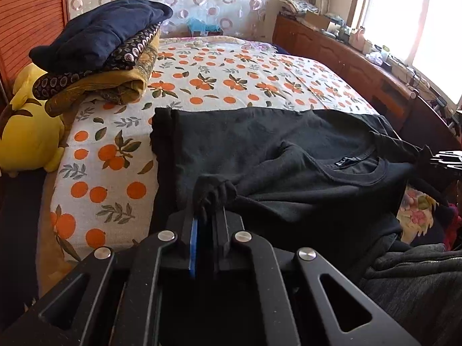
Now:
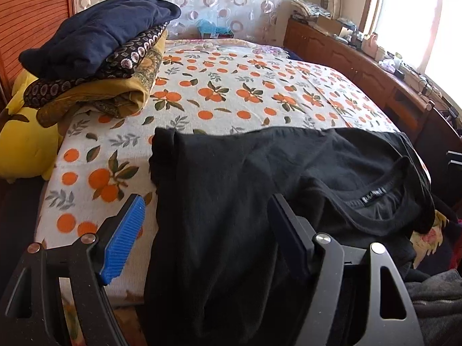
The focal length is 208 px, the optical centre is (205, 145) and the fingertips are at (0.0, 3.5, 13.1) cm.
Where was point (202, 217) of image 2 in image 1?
[195, 174]
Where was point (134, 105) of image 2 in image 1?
[135, 92]
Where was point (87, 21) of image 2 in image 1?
[92, 22]
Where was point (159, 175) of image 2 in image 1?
[158, 146]
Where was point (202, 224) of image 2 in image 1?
[195, 180]
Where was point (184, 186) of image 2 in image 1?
[180, 149]
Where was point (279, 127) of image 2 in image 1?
[259, 107]
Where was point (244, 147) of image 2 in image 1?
[228, 119]
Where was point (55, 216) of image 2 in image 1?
[68, 184]
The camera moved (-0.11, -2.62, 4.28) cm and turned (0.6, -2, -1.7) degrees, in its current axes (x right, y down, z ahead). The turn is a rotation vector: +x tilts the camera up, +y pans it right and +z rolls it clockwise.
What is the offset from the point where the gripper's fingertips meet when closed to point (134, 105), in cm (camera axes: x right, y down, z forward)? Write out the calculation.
In image 1: (135, 92)
Lens distortion: too large to triangulate
Depth by eye ≈ 24.2 cm
Right of the camera ≈ -8.7 cm
Down from the camera ≈ -5.0 cm
From the fingertips = (right, down, depth) − fingertips = (-8.7, -5.0, 24.2) − (0.0, 3.5, 13.1) = (-8.7, -8.5, 11.1) cm
Between the fingers? no
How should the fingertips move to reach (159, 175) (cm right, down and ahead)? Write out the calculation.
In image 1: (158, 146)
Lens distortion: small
With the camera's turn undone = (158, 146) rotated by (-0.6, 2, 1.7) degrees = (166, 147)
Disparity in y = 147 − 175 = -28 px
Pixels from centre = 147 − 145 = 2 px
Depth = (focal length × move down − pixels from centre × move ahead) / disparity = (208 × (-2.62) − 2 × 4.28) / (-28) = (-544.96 − 8.56) / (-28) = -553.52 / (-28) = 19.8 cm
Right of the camera = (x − centre x) × depth / focal length = (159 − 205) × 19.8 / 208 = -4.4 cm
Down from the camera = (y − centre y) × depth / focal length = (175 − 145) × 19.8 / 208 = 2.9 cm
From the fingertips = (right, down, depth) − fingertips = (-4.4, 2.9, 19.8) − (0.0, 3.5, 13.1) = (-4.4, -0.6, 6.7) cm
Between the fingers? no
